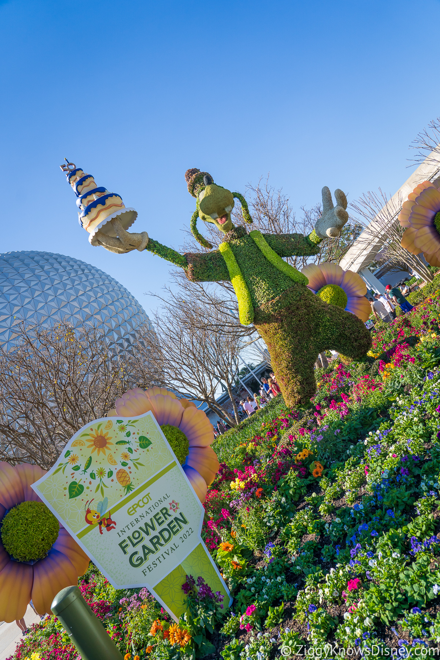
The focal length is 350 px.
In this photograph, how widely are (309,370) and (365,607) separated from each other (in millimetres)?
2851

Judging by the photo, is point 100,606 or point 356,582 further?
point 100,606

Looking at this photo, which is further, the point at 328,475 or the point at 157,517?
the point at 328,475

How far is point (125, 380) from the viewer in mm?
11180

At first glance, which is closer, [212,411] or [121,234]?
[121,234]

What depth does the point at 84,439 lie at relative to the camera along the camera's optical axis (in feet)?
10.2

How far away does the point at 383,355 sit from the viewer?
5.87 metres

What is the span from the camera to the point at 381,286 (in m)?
19.6

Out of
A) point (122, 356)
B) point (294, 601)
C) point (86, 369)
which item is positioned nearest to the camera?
point (294, 601)

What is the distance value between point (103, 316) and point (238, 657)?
21050mm

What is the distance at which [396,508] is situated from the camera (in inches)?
116

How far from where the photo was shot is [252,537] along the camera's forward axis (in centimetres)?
379

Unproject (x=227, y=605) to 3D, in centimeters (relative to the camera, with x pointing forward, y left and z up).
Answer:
(326, -7, -255)

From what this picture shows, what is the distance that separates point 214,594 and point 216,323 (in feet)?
29.2

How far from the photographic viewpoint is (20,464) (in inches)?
128

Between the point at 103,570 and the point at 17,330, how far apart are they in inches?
576

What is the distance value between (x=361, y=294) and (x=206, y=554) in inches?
173

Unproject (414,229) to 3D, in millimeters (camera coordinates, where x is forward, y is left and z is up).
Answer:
(4336, -2394, 1237)

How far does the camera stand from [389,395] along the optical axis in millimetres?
4652

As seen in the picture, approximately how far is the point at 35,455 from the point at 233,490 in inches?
220

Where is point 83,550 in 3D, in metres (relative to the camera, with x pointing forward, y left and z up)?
(2.95, 1.15, -1.85)

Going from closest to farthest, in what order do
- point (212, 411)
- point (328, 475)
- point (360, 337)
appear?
point (328, 475), point (360, 337), point (212, 411)

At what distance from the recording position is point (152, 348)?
1154 cm
